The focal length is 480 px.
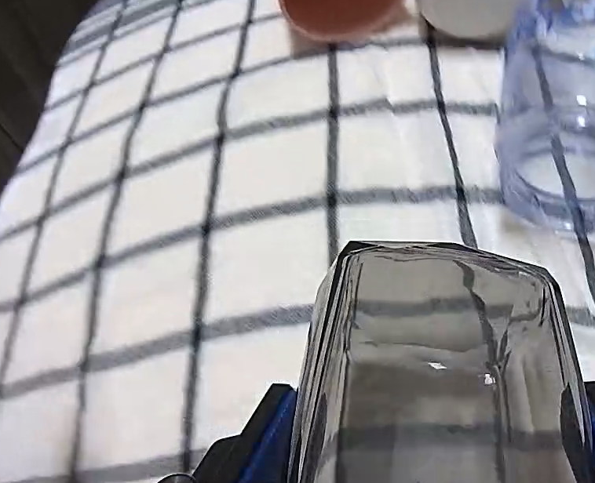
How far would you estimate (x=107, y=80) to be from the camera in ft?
1.05

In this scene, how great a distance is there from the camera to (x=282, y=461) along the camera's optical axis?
94mm

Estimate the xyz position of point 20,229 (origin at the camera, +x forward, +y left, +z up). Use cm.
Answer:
(27.2, 18.0, 1.0)

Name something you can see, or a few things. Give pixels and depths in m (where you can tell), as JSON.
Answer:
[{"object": "checked cloth", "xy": [113, 237], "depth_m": 0.243}, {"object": "clear bluish cup", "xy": [576, 103]}, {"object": "smoky clear cup", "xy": [440, 433]}]

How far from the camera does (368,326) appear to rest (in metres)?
0.09

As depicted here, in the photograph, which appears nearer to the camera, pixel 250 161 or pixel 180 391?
pixel 180 391

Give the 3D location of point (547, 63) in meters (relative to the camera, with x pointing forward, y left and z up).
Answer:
(0.153, -0.088, 0.068)

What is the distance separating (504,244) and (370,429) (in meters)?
0.13

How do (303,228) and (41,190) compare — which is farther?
(41,190)

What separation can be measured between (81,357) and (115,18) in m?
0.30

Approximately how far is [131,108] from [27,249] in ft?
0.35

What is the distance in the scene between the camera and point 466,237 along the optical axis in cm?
19.0

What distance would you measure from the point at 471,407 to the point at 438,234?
12.2 cm

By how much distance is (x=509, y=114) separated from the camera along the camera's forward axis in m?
0.17

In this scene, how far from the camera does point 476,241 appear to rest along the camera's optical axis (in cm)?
18.8

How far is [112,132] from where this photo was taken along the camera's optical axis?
0.29 meters

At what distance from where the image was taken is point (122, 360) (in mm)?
207

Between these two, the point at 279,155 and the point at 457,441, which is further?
the point at 279,155
